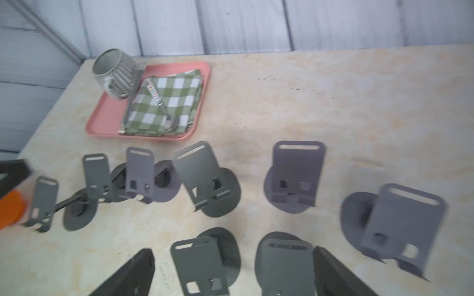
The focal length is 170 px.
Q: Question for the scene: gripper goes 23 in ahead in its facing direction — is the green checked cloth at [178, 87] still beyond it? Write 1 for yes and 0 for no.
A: 0
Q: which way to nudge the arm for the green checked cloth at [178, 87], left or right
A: left
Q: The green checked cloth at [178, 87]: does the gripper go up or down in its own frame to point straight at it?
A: up
